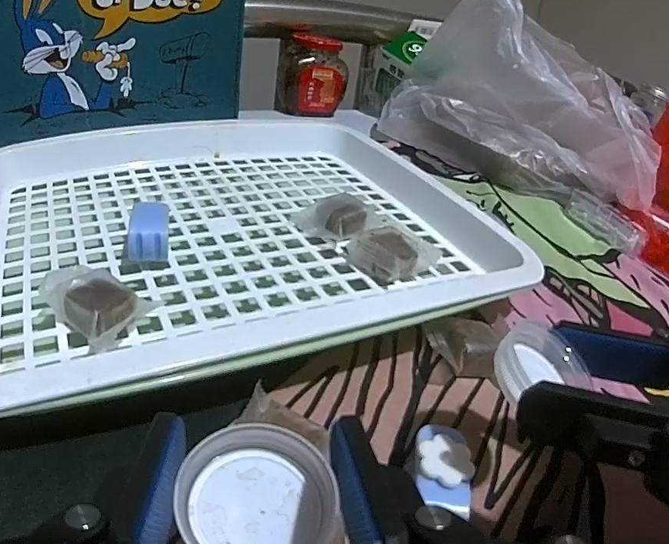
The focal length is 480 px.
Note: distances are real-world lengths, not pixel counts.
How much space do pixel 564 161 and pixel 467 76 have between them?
0.438 ft

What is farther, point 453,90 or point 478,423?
point 453,90

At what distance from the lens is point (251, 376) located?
0.197 meters

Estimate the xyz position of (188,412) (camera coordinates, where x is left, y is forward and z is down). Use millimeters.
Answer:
(57, 175, 55)

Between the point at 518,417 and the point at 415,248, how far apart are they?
14.5cm

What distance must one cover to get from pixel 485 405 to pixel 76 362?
17.6 centimetres

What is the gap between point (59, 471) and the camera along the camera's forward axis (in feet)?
0.452

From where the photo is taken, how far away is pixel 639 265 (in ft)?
1.250

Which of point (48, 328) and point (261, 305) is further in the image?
point (261, 305)

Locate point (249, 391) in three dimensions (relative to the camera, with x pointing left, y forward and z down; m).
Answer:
(0.035, 0.191, 0.050)

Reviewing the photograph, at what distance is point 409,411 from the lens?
0.199 meters

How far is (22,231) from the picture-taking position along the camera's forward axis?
9.34 inches

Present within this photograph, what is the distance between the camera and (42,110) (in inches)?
14.13

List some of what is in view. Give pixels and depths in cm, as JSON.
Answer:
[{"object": "blue clip", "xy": [146, 232], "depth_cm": 21.5}, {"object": "white tray", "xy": [17, 392], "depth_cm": 12.2}, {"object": "small cup", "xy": [255, 504], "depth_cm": 10.4}]

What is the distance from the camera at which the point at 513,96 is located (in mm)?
450

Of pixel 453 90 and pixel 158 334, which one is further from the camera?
pixel 453 90

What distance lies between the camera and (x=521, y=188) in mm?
457

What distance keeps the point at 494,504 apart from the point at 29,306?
221mm
